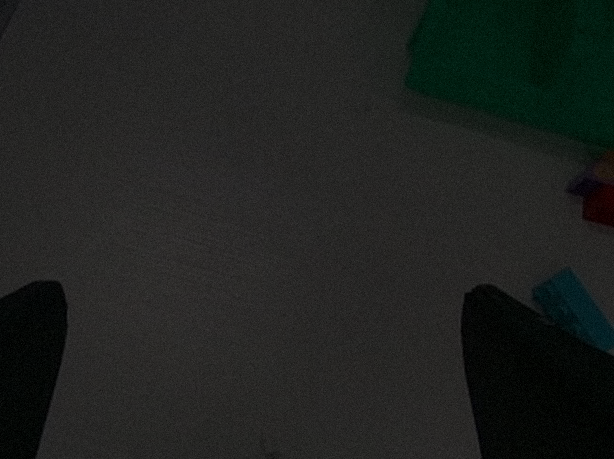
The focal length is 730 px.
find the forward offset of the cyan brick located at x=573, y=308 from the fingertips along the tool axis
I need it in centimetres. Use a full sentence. The approach-axis offset between the TCP and the cyan brick located at x=573, y=308 is 19.4 centimetres.
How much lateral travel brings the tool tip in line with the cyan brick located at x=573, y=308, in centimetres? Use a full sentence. In the left-right direction, the cyan brick located at x=573, y=308 is displaced from the claw by 20.8 centimetres to the right.
